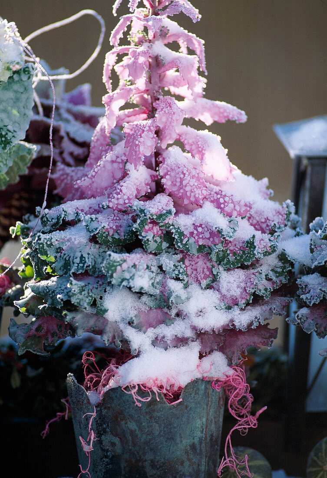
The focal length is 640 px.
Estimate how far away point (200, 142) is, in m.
0.620
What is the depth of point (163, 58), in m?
0.608
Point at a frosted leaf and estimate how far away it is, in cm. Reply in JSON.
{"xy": [71, 250], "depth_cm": 58.5}
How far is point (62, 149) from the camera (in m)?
0.784
